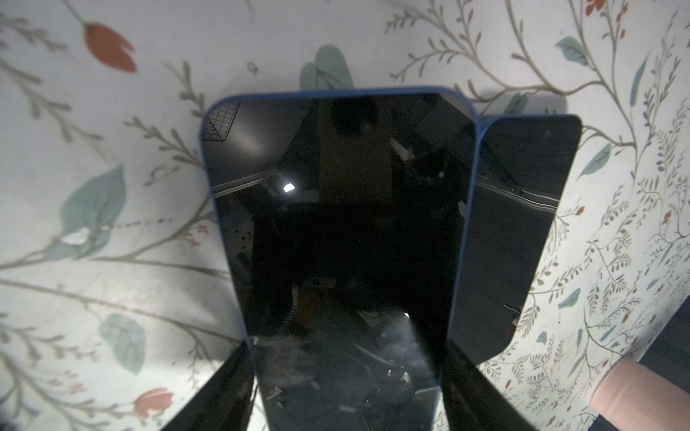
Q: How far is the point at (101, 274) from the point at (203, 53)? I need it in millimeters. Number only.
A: 65
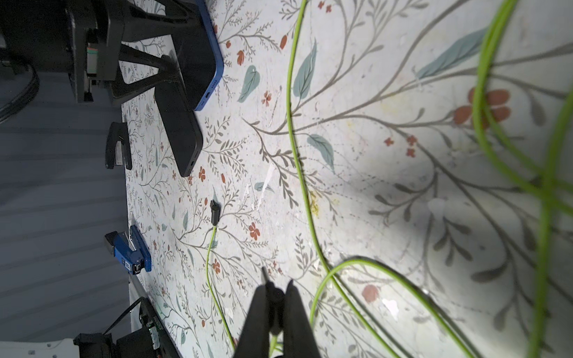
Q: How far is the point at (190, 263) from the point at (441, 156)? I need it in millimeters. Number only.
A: 308
